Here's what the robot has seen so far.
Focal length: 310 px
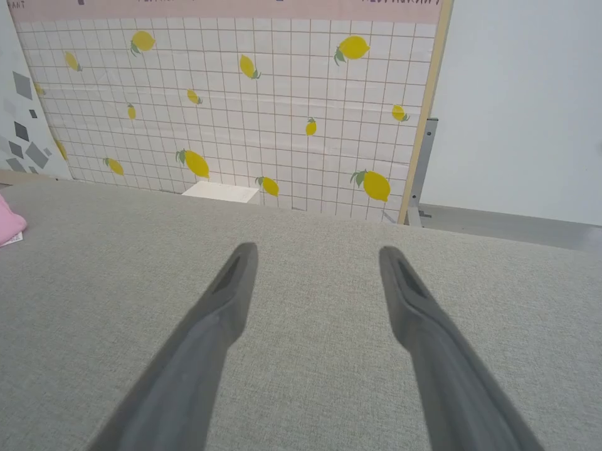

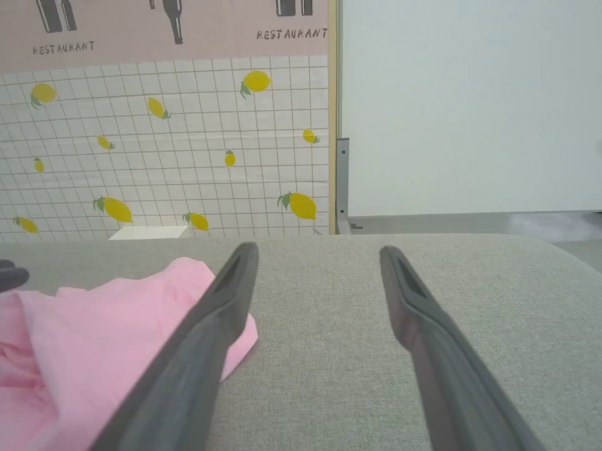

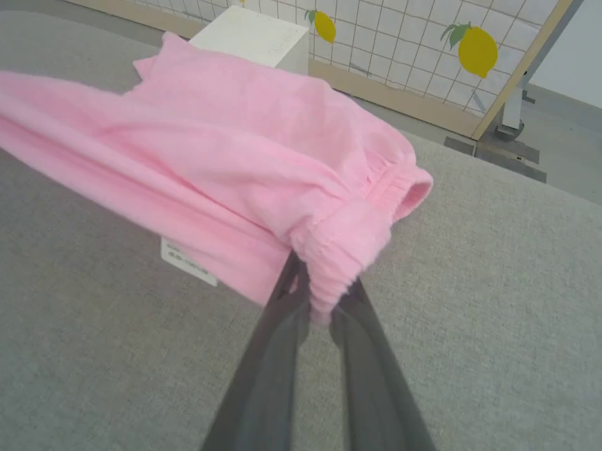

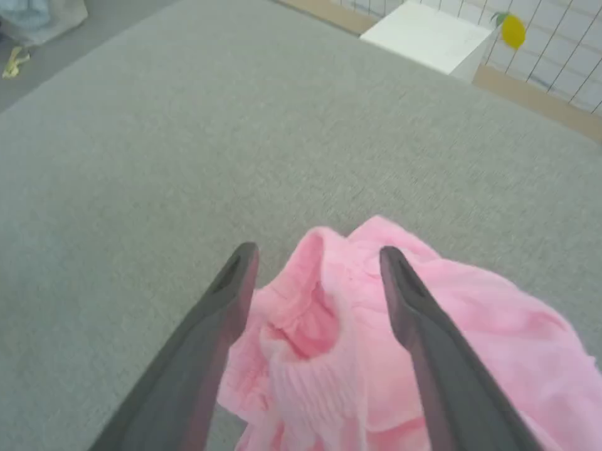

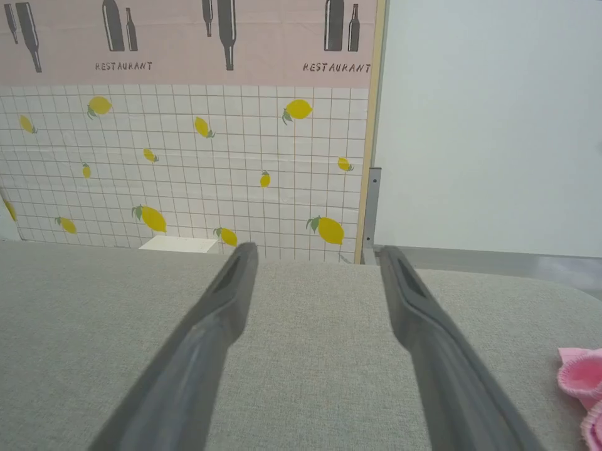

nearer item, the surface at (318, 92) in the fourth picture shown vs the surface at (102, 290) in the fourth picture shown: the surface at (102, 290) in the fourth picture shown
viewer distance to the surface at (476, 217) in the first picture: 40.7 inches
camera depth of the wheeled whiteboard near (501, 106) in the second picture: 36.7 inches
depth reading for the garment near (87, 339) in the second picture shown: 7.5 inches
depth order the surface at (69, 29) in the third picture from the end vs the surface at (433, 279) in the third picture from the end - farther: the surface at (69, 29) in the third picture from the end
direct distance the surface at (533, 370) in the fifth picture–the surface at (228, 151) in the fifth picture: 33.0 inches
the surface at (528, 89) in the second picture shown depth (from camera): 35.7 inches
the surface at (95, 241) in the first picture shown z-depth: 14.5 inches
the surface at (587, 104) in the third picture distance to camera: 27.8 inches
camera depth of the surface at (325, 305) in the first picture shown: 11.2 inches
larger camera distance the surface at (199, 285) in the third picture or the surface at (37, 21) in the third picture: the surface at (37, 21) in the third picture
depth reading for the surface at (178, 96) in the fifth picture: 34.1 inches
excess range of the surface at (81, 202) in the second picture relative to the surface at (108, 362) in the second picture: 31.4 inches
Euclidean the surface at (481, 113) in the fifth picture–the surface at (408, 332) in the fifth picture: 40.8 inches
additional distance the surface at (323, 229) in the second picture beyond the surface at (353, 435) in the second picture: 30.5 inches
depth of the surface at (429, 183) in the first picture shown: 39.9 inches
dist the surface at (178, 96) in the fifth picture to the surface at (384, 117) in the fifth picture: 23.8 inches
